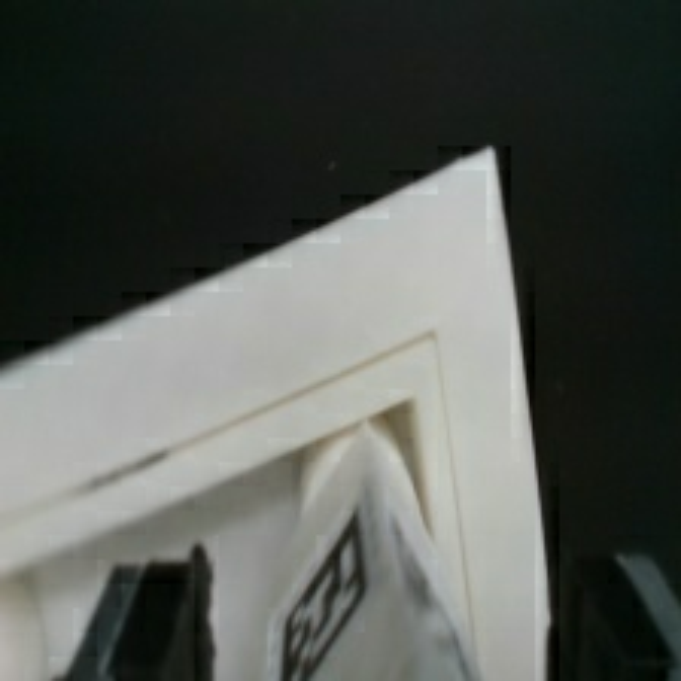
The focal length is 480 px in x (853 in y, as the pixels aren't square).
[request] Give me the range from the camera to point <570, 521>. Report lengths in cm. Roughly is fine.
[reply] about 16 centimeters
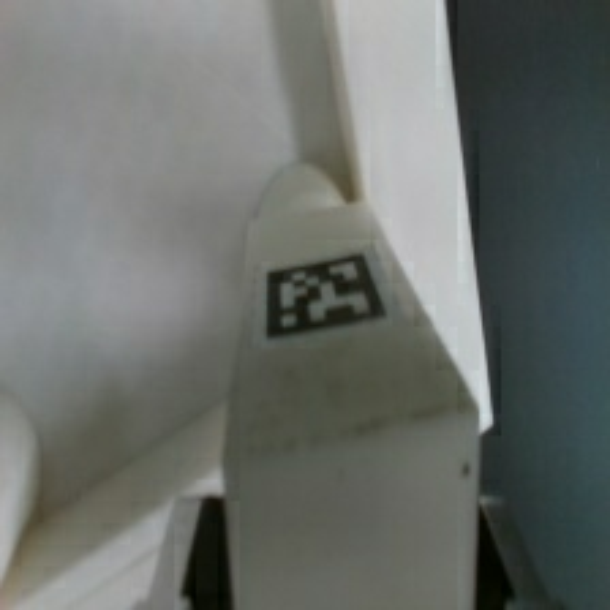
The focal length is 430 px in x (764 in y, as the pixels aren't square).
[request] Give me the range from the camera to point <23, 450>. Report lengths in cm. Roughly is fine.
[reply] about 14 centimeters
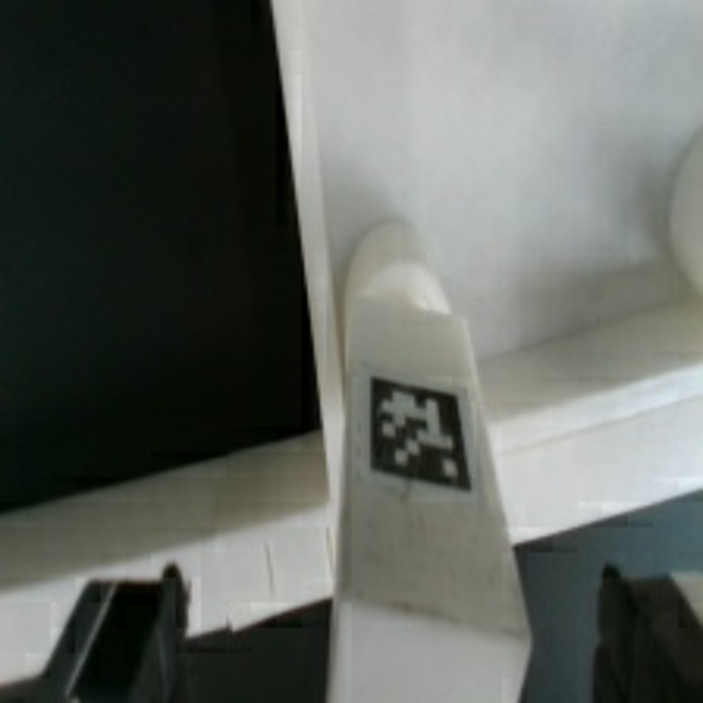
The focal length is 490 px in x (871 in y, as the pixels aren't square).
[request] Give me the range from the camera to the tagged leg near <418, 440>. Report lengths in cm. Roughly is fine.
[reply] about 10 centimeters
